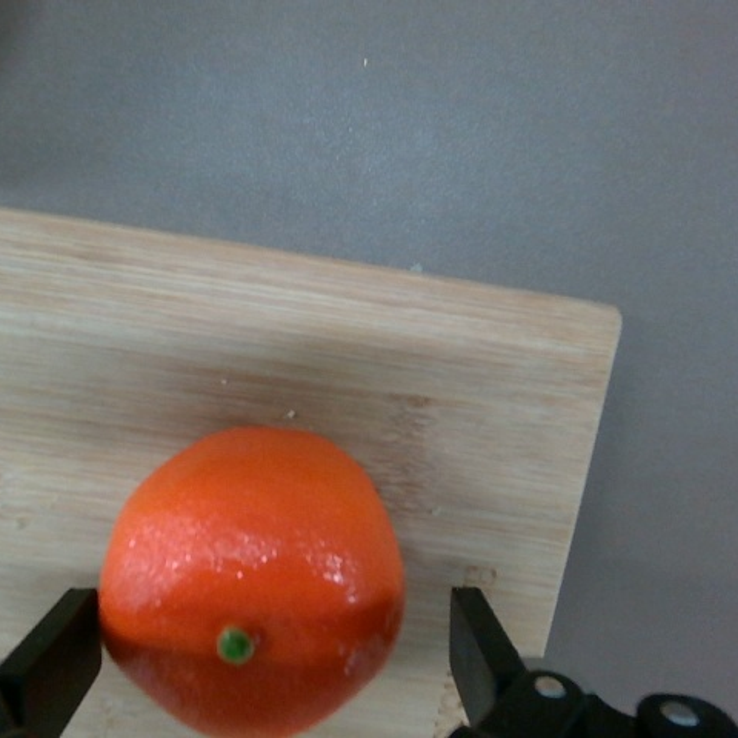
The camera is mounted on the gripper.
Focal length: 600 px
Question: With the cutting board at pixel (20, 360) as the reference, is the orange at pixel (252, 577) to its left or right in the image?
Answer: right

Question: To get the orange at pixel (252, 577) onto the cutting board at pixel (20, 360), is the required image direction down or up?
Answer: up

